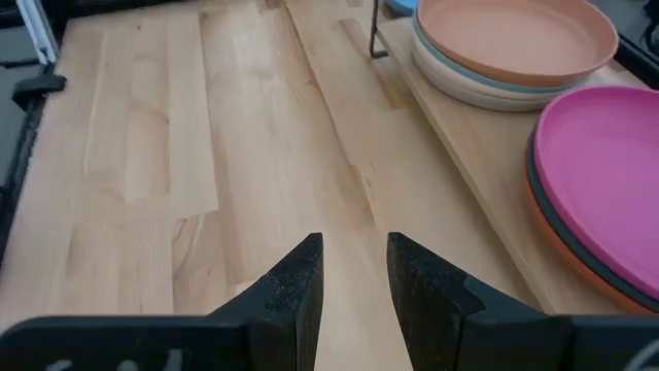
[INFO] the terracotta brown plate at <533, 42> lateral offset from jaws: 19 cm right
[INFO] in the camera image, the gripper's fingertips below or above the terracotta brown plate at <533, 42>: below
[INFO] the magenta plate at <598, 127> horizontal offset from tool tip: 22 cm right
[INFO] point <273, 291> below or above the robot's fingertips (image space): below
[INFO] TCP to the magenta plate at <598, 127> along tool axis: 18 cm
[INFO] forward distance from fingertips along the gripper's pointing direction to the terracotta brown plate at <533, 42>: 26 cm
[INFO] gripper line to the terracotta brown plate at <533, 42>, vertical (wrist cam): 7 cm up
